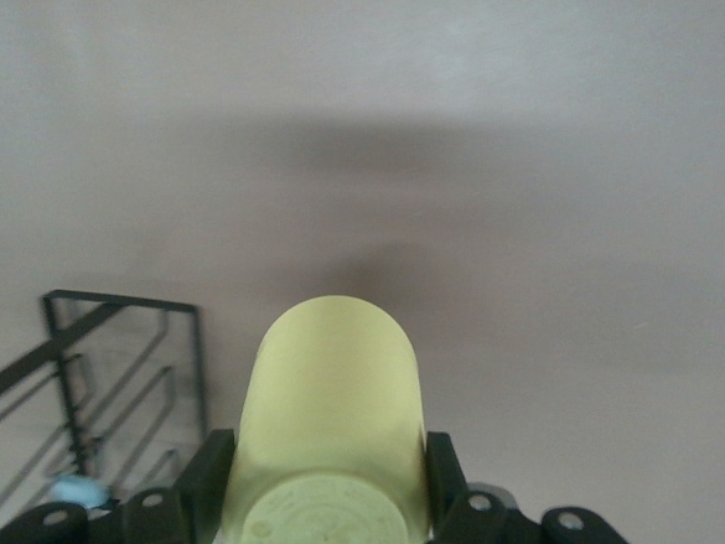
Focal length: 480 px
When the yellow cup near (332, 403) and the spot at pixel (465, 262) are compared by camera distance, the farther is the spot at pixel (465, 262).
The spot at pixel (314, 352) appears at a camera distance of 163 mm.
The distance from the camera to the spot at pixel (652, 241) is 318 mm.
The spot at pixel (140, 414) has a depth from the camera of 429 mm.
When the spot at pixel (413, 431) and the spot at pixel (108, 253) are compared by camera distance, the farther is the spot at pixel (108, 253).
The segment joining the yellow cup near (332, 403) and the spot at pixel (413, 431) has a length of 27 mm.
